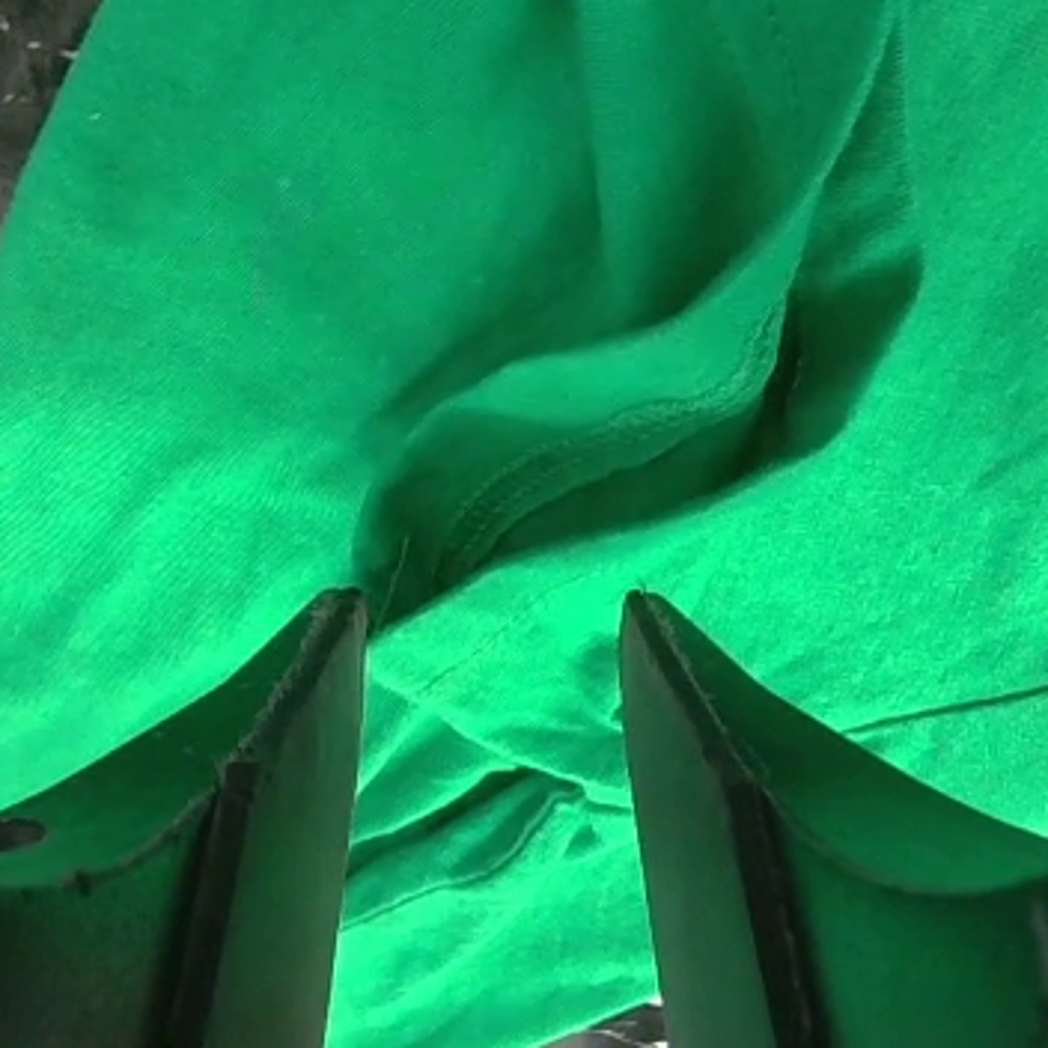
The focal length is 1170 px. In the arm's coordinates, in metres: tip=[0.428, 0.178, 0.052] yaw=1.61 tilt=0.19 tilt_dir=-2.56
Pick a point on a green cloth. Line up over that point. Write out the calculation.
Green cloth: pixel (832, 197)
Spot straight below the gripper: (508, 485)
Error right in the picture ≈ 0.038 m
Error up in the picture ≈ 0.049 m
Picture right, in the arm's axes = (cos(yaw), sin(yaw)) = (cos(1.61), sin(1.61)) = (-0.039, 0.999)
Picture up, in the arm's axes = (-sin(yaw), cos(yaw)) = (-0.999, -0.039)
Move = error right * picture right + error up * picture up = 0.038 * (-0.039, 0.999) + 0.049 * (-0.999, -0.039) = (-0.050, 0.036) m
New position = tip + move = (0.428, 0.178) + (-0.050, 0.036) = (0.378, 0.214) m
Distance to move = sqrt((-0.050)^2 + 0.036^2) = 0.062 m
Lined up already (within 0.02 m)? 0.062 >= 0.02, so no
